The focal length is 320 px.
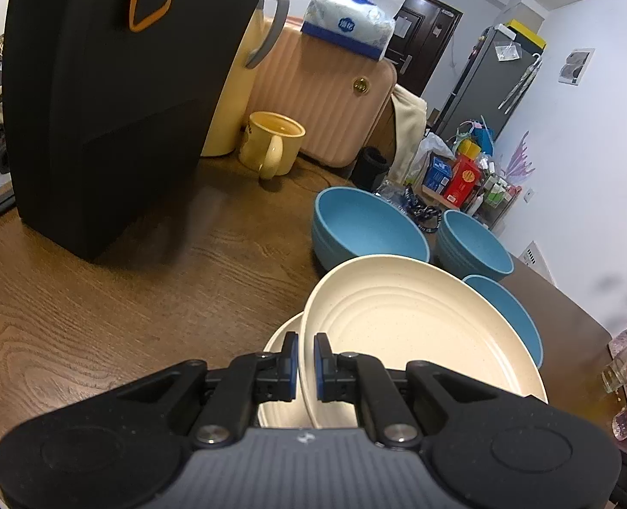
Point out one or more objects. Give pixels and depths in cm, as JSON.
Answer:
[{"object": "held plate", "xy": [412, 340], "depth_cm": 21.1}]

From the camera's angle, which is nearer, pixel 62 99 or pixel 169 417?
pixel 169 417

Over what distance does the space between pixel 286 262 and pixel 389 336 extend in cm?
19.7

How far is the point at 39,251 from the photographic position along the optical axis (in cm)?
24.5

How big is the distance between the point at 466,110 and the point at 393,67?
2.681m

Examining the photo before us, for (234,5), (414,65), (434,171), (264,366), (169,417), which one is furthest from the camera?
(414,65)

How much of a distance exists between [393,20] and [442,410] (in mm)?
586

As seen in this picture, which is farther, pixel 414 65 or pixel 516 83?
pixel 414 65

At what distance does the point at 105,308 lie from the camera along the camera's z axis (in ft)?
0.797

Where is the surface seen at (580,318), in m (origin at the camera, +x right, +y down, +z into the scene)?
(0.732, 0.170, 0.637)

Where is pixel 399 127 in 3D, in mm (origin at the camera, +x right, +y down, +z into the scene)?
(218, -324, 753)

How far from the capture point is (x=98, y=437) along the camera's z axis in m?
0.047

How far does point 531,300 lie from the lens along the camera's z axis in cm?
57.0

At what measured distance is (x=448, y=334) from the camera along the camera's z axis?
221 millimetres

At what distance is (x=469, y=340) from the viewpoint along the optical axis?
0.727 ft

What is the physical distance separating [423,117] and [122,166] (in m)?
0.727

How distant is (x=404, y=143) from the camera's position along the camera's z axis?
0.775m

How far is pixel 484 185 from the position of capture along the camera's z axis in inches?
73.80
